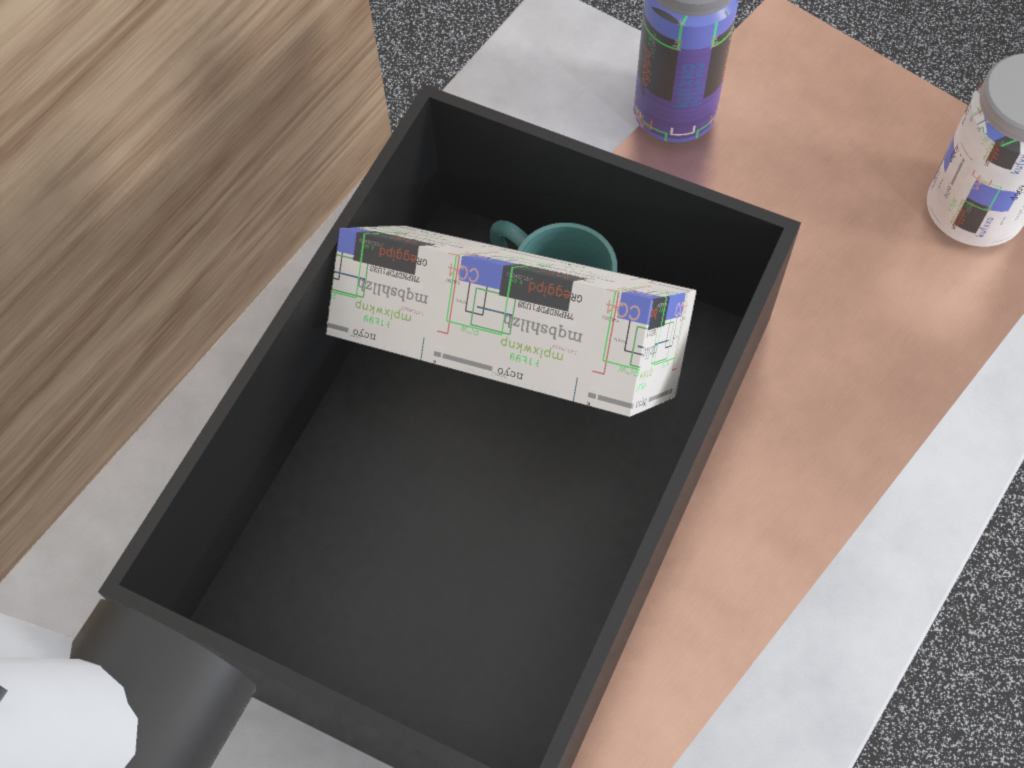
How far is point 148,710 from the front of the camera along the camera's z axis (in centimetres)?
42.6

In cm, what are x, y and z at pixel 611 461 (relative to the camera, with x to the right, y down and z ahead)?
(6.5, 5.1, 82.5)

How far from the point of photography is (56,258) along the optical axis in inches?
40.13

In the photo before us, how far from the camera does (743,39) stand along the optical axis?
0.988 meters

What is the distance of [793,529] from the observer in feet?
2.639

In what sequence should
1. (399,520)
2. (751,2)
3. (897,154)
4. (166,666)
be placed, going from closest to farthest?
(166,666), (399,520), (897,154), (751,2)

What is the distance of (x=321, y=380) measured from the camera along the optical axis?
83.5cm

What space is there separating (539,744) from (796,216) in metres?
0.421

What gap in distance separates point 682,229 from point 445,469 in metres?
0.220

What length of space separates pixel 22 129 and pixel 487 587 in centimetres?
47.8

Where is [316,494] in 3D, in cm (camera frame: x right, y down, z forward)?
(-12.8, 7.2, 81.9)

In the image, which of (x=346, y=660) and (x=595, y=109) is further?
(x=595, y=109)

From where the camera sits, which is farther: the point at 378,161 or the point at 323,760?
the point at 378,161

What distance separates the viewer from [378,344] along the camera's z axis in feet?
2.501

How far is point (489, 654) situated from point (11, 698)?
41.6 centimetres

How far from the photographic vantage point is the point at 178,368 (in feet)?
4.176

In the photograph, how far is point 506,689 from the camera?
759 millimetres
